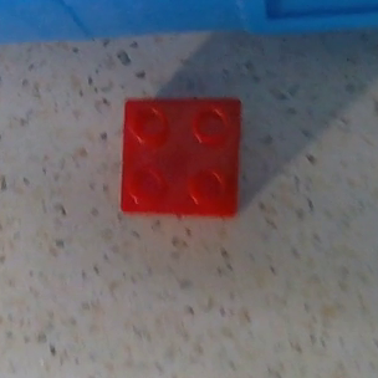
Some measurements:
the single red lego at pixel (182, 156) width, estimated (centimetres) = 3
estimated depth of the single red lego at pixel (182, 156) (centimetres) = 13
